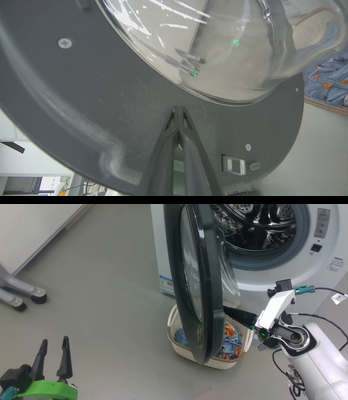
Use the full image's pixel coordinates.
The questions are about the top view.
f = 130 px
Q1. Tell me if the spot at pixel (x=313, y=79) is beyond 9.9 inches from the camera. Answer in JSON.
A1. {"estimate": true}

